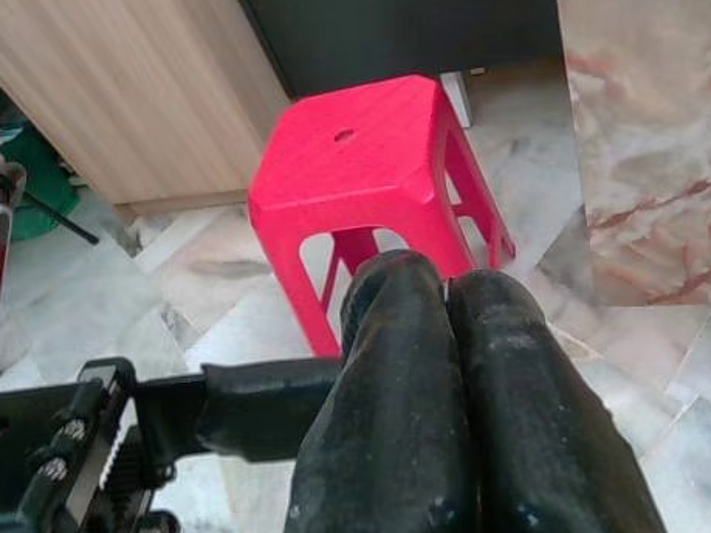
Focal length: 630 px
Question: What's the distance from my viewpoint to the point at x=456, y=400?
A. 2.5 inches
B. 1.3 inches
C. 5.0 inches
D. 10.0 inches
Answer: A. 2.5 inches

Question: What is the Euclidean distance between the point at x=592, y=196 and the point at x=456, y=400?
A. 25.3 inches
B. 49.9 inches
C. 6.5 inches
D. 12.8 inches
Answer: A. 25.3 inches

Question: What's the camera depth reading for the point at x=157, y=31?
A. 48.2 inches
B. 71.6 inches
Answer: A. 48.2 inches

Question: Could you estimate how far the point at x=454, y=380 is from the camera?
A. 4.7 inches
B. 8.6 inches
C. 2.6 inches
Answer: C. 2.6 inches

